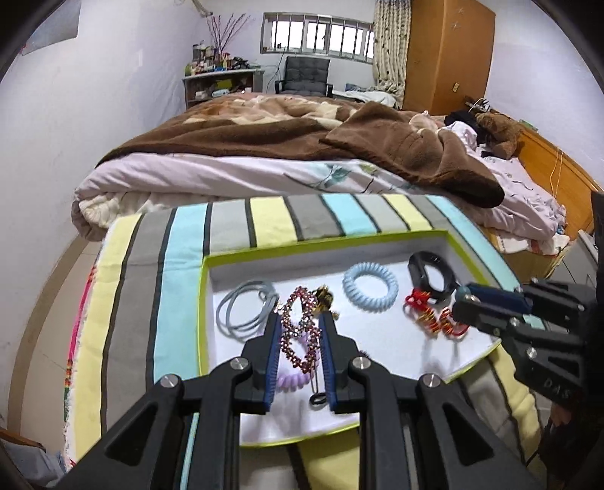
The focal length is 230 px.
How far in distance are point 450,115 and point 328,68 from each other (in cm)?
128.0

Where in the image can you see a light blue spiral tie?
(370, 287)

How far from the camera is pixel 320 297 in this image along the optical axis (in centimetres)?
19.3

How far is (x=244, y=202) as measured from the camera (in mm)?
298

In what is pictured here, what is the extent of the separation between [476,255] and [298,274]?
0.27 metres

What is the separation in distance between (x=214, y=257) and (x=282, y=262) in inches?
2.40

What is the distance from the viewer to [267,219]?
270mm

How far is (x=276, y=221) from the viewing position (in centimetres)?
26.9

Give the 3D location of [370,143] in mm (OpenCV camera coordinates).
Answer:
(194, -313, 550)

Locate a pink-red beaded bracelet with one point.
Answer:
(302, 335)

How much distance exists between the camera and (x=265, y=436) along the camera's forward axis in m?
0.12

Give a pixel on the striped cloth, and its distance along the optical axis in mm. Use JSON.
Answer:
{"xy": [181, 264], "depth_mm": 219}

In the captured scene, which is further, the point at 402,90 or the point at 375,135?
the point at 402,90

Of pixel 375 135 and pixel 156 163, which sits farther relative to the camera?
pixel 375 135

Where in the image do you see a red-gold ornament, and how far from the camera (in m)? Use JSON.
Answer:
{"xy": [434, 320], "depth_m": 0.184}

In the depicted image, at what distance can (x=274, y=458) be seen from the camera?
0.372ft

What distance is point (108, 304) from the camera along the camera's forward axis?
0.17 meters

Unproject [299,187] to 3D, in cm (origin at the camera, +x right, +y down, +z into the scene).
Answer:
(0.3, -14.7, 45.9)

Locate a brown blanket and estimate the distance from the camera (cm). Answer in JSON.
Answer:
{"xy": [302, 132], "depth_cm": 62.1}

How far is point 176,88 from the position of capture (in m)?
1.46

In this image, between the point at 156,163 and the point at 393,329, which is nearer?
the point at 393,329

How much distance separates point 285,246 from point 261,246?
0.05 meters
